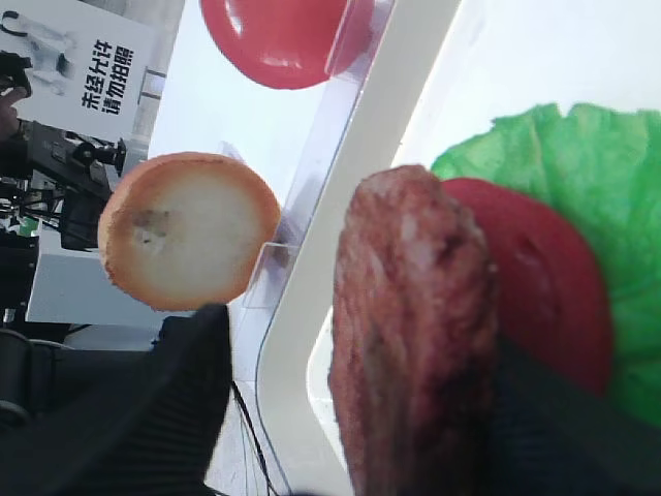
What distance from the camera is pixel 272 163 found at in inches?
13.58

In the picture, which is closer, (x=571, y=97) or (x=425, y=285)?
(x=425, y=285)

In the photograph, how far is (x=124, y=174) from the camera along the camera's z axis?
1.17 metres

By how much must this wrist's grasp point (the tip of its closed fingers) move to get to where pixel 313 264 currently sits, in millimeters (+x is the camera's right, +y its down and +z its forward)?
(-9, -9, 122)

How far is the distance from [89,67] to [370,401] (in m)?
3.03

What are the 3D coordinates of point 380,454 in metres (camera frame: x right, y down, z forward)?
(0.009, 0.041, 0.094)

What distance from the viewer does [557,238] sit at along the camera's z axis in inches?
4.81

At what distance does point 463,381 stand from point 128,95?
3.10 m

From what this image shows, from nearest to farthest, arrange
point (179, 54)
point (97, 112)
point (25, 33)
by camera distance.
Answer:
point (179, 54) < point (25, 33) < point (97, 112)

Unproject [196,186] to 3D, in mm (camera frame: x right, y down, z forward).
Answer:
(-71, -24, 264)

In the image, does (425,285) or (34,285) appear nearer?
(425,285)

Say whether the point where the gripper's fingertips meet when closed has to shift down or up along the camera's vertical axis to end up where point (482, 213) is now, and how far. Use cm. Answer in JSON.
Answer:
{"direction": "up", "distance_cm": 3.0}

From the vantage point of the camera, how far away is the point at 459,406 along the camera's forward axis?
0.254 feet

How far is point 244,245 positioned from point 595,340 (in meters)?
0.21

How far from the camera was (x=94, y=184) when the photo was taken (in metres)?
1.15

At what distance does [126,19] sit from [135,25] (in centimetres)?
6.2

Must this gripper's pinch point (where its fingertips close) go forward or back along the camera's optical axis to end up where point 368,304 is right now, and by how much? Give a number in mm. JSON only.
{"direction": "back", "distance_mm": 20}

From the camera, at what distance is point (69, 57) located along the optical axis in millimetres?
2613

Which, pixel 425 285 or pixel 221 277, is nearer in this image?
pixel 425 285

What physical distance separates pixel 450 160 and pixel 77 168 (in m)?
1.16

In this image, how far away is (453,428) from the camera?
0.07 meters

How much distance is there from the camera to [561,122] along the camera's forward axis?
0.13 metres

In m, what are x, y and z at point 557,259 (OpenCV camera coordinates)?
(0.053, 0.007, 0.121)

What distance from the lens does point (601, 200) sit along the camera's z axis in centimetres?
12.3

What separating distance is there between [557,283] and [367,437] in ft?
0.19

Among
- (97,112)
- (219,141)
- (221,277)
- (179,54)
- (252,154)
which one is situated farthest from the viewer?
(97,112)

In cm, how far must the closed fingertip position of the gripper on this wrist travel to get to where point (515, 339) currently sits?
4.7
